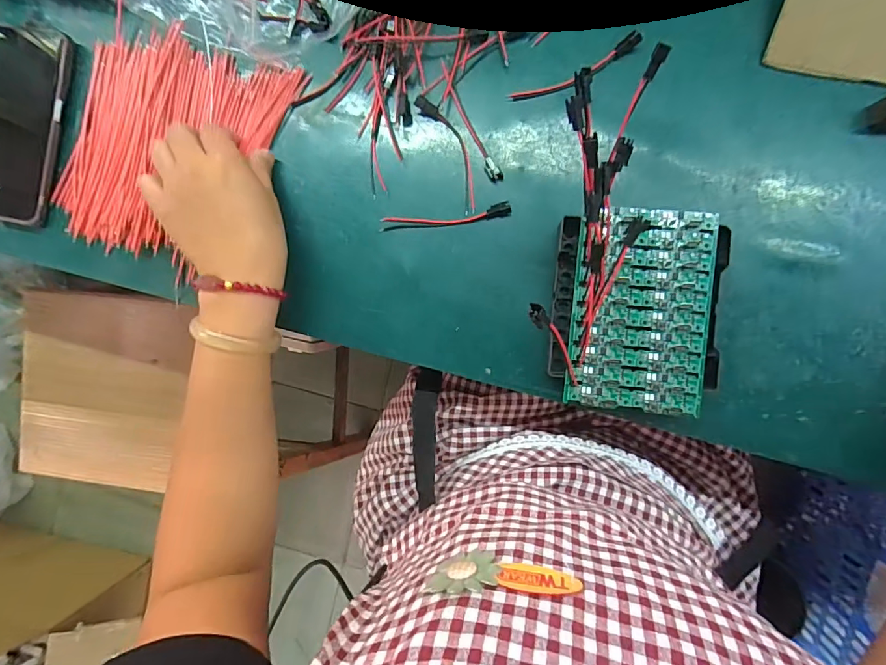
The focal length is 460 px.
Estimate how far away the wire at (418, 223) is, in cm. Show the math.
Opposite edges: (381, 227), (511, 209)
True span ≈ 10.1 cm
Span in pixels = √((511 − 381)² + (227 − 209)²) = 131 px
Depth = focal length × true span / span in pixels = 460 × 10.1 / 131 = 35.5 cm
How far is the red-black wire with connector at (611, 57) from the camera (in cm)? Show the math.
Opposite edges: (514, 101), (642, 35)
True span ≈ 10.7 cm
Span in pixels = √((642 − 514)² + (101 − 35)²) = 144 px
Depth = focal length × true span / span in pixels = 460 × 10.7 / 144 = 34.2 cm
